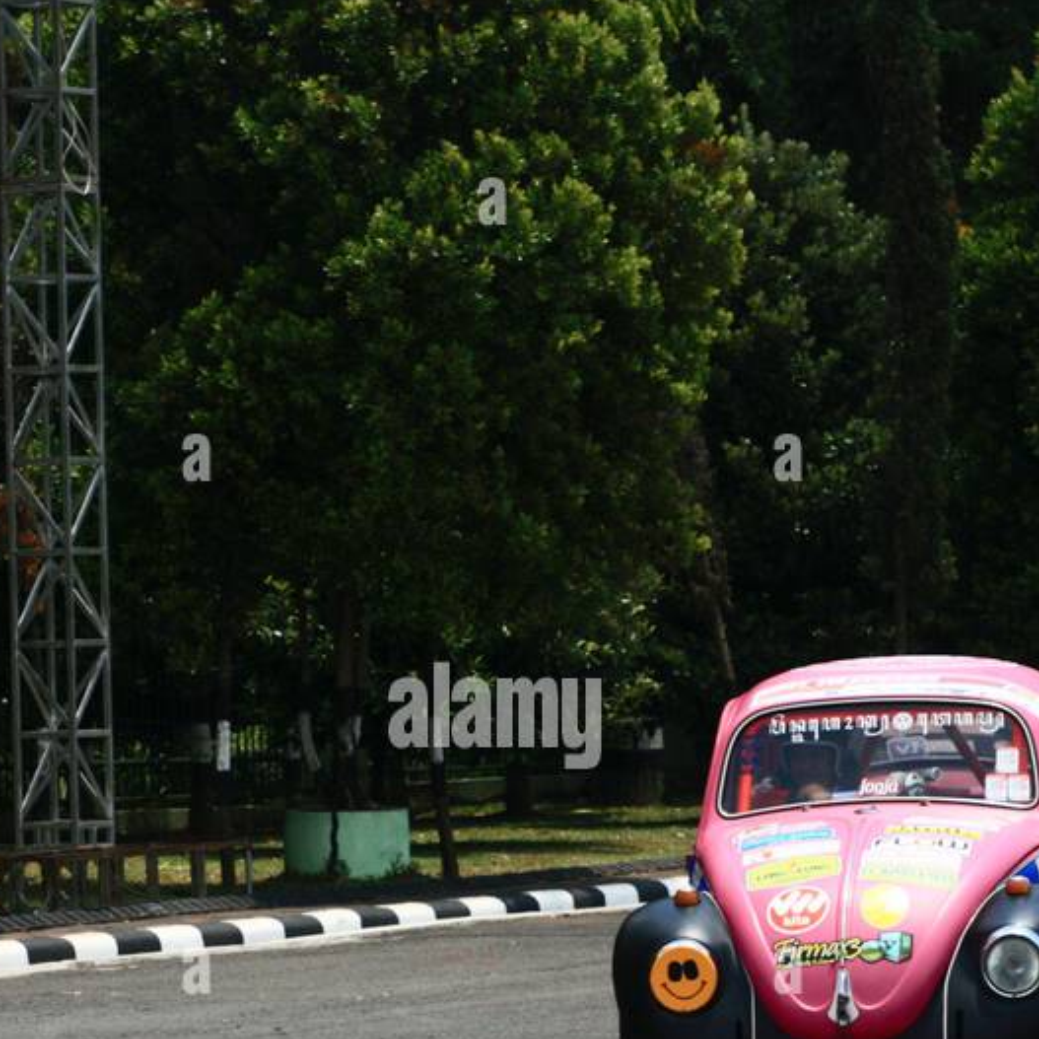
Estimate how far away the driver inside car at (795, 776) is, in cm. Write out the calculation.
Edges: (755, 775), (838, 775)
Physical size ~ 36.3 cm
Size in the image = 838 - 755 = 83 px
Focal length ~ 3560 px
Distance from the camera = focal length * physical size / size in the image = 3560 * 36.3 / 83 = 1557.0 cm
